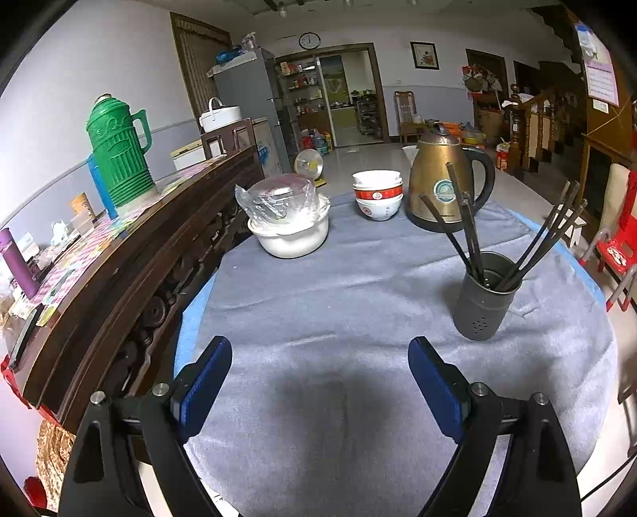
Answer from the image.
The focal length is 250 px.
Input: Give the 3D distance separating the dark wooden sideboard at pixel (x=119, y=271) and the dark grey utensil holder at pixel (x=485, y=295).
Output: Roughly 0.531 meters.
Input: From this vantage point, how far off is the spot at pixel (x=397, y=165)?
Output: Roughly 2.881 meters.
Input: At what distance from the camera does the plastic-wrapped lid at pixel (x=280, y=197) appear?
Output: Roughly 0.445 meters.
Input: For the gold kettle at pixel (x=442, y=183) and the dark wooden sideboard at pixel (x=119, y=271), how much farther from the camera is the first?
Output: Roughly 0.133 meters.
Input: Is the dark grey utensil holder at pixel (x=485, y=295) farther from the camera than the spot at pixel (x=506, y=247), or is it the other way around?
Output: The spot at pixel (x=506, y=247).
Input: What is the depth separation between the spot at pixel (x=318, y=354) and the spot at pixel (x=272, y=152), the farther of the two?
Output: Roughly 1.992 meters.
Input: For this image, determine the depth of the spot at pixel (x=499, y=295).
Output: Roughly 0.227 meters.
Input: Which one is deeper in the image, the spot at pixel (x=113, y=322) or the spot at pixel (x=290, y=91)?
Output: The spot at pixel (x=290, y=91).
